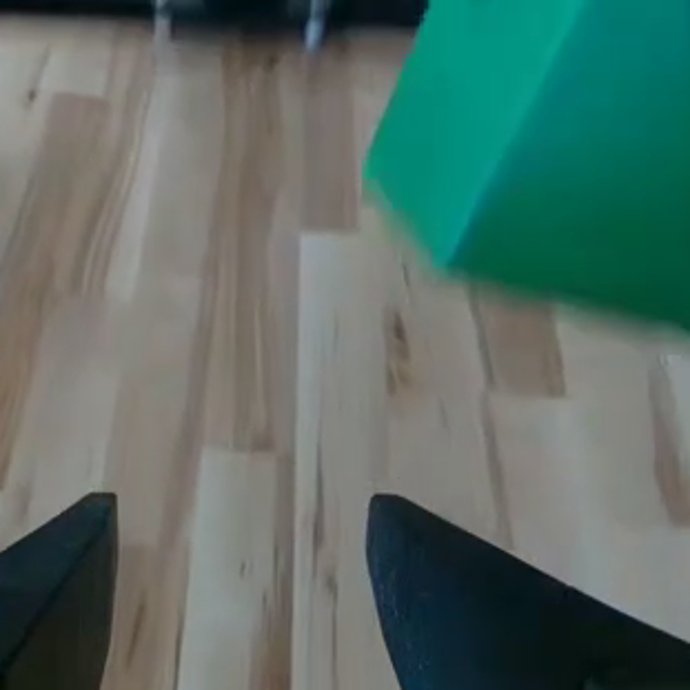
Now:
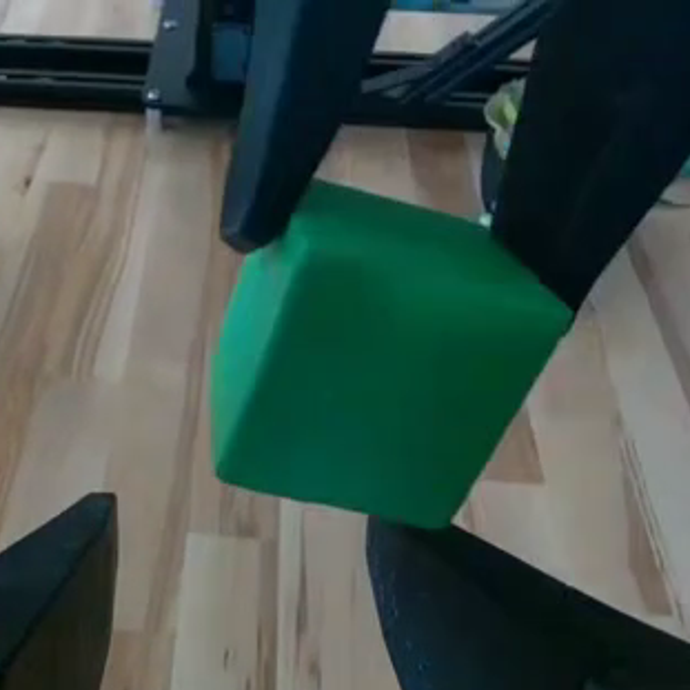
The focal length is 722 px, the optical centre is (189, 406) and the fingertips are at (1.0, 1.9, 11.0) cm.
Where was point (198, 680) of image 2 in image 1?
[214, 592]
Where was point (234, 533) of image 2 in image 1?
[249, 447]
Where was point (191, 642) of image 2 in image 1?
[207, 556]
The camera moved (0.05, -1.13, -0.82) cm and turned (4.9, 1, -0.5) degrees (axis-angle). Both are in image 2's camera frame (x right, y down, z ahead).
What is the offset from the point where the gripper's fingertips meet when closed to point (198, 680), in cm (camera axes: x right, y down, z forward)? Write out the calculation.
Same point in image 1: (214, 592)
Lens distortion: small
Corrected for the turn = (214, 592) rotated by (-4.9, -1, 0.5) degrees = (200, 660)
Shift in y = 660 - 680 = -20 px
Pixels from centre = 660 - 406 = 254 px
Depth = (focal length * move down - pixels from centre * move ahead) / shift = (722 * (-1.13) - 254 * (-0.82)) / (-20) = (-815.86 - (-208.28)) / (-20) = -607.58 / (-20) = 30.4 cm
Right of the camera = (x - centre x) * depth / focal length = (198 - 189) * 30.4 / 722 = 0.4 cm
Down from the camera = (y - centre y) * depth / focal length = (680 - 406) * 30.4 / 722 = 11.5 cm
From the fingertips = (right, down, depth) - fingertips = (0.4, 11.5, 30.4) - (1.0, 1.9, 11.0) = (-0.6, 9.6, 19.4) cm
Would the fingertips close on that exact spot? no
